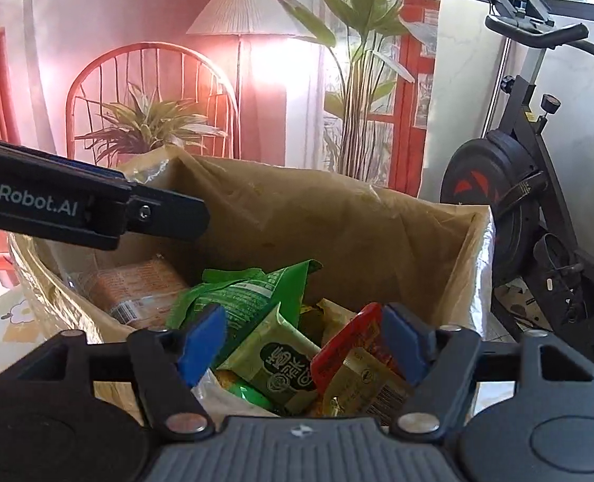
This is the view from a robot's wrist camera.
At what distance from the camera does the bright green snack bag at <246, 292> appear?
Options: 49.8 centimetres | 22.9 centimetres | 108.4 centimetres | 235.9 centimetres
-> 22.9 centimetres
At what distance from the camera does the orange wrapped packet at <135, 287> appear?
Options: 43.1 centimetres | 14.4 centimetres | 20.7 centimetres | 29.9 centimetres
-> 29.9 centimetres
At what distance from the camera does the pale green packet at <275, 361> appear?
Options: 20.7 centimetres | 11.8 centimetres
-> 20.7 centimetres
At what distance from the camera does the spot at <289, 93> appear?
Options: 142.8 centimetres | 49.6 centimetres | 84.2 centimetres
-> 84.2 centimetres
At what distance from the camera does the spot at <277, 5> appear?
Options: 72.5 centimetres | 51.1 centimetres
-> 72.5 centimetres
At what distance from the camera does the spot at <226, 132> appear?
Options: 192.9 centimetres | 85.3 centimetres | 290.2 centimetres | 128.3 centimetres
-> 85.3 centimetres
